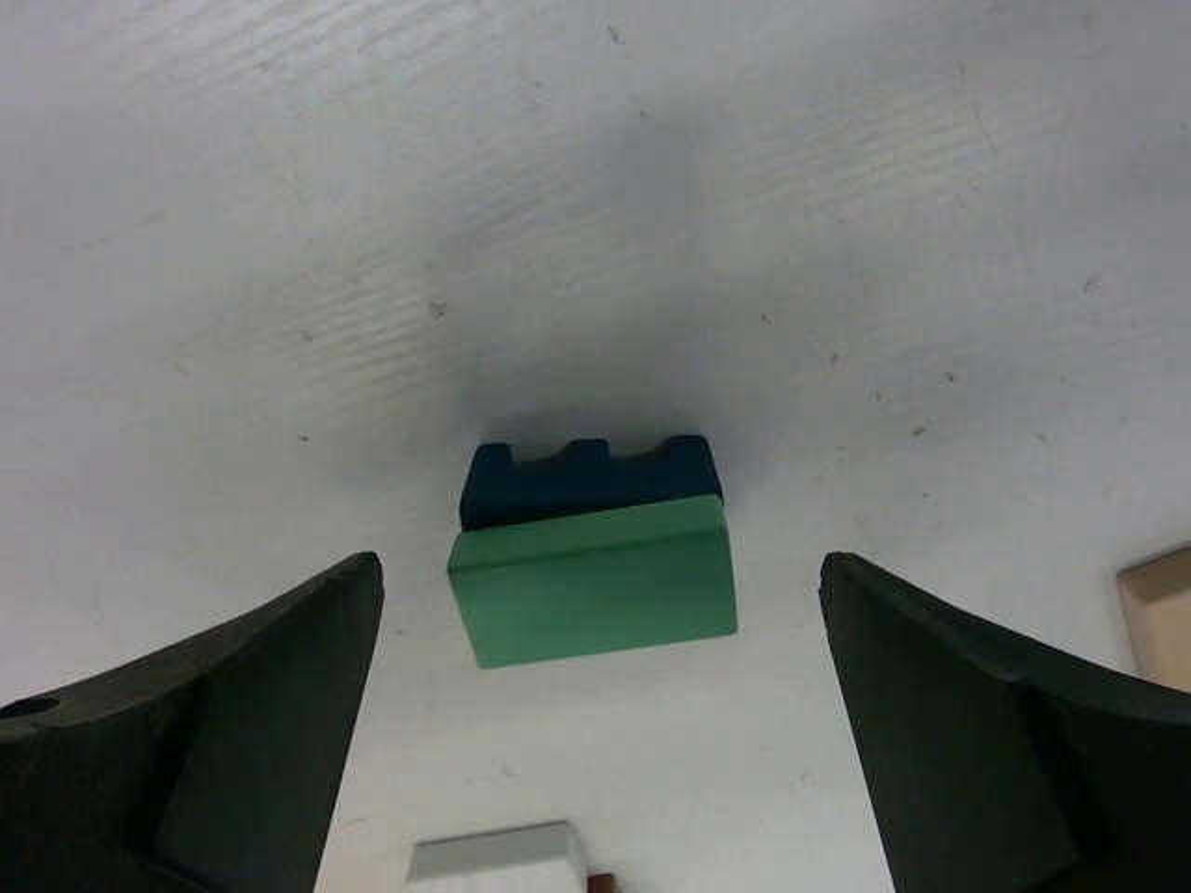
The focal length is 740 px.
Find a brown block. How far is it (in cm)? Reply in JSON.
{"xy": [1156, 586], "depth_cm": 20.7}
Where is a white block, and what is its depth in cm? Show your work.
Position in the image: (527, 860)
Edges: (414, 857), (581, 857)
Apparent span = 581 - 414 = 167 px
Actual span ≈ 5.9 cm
Distance from the camera = focal length · actual span / apparent span = 740 · 5.9 / 167 = 26.1 cm
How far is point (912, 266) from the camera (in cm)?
16.7
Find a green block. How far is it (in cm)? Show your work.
Position in the image: (626, 577)
Edges: (459, 603), (729, 563)
Apparent span = √((729 - 459)² + (603 - 563)²) = 273 px
Actual span ≈ 5.7 cm
Distance from the camera = focal length · actual span / apparent span = 740 · 5.7 / 273 = 15.5 cm
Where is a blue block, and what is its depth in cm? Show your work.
Position in the image: (581, 479)
Edges: (464, 489), (712, 458)
Apparent span = √((712 - 464)² + (489 - 458)²) = 250 px
Actual span ≈ 5.9 cm
Distance from the camera = focal length · actual span / apparent span = 740 · 5.9 / 250 = 17.5 cm
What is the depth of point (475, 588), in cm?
15.1
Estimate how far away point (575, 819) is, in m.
0.257
